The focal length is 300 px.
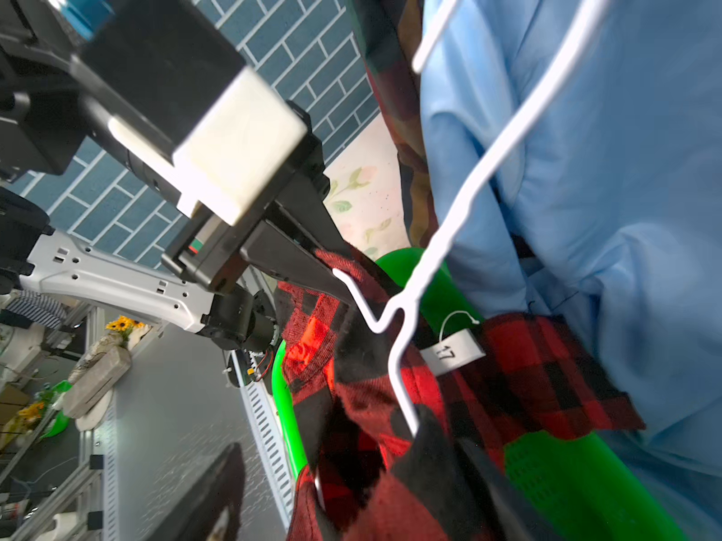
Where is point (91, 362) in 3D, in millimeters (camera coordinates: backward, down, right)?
(-682, 208, -651)

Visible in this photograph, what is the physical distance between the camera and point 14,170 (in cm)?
15.2

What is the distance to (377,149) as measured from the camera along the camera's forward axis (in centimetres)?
64.8

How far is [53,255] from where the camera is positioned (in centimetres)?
30.0

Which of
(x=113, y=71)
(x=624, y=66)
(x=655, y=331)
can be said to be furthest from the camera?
(x=655, y=331)

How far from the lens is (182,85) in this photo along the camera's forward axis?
2.88 inches

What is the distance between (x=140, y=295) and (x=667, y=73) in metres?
0.479

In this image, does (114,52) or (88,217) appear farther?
(88,217)

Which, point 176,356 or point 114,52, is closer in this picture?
point 114,52

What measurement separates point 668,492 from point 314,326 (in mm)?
315

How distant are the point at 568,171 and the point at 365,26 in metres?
0.192

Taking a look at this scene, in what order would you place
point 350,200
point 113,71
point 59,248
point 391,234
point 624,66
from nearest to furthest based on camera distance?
point 113,71, point 624,66, point 59,248, point 391,234, point 350,200

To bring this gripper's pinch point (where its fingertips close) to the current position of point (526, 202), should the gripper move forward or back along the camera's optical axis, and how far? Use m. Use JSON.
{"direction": "forward", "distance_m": 0.122}

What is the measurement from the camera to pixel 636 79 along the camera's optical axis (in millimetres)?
161

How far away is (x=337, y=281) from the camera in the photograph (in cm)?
15.3

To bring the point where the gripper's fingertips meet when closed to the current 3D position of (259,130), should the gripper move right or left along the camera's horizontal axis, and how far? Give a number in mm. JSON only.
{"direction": "left", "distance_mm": 21}

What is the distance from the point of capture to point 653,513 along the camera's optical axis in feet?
0.705

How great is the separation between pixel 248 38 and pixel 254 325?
0.466 m

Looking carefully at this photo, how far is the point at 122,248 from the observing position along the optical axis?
1.970ft

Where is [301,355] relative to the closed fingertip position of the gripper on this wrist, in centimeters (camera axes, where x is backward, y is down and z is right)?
(-9.4, -0.3, -3.2)

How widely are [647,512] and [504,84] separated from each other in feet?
0.912

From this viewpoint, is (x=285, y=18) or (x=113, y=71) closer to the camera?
(x=113, y=71)

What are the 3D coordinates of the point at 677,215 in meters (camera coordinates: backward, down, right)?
(-0.232, -0.036, 0.221)

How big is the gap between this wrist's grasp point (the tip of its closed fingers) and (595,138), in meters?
0.196

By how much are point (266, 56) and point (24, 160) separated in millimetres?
520

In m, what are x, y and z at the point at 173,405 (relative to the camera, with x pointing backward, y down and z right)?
(-0.580, 0.256, -0.379)

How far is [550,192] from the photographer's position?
20.3 cm
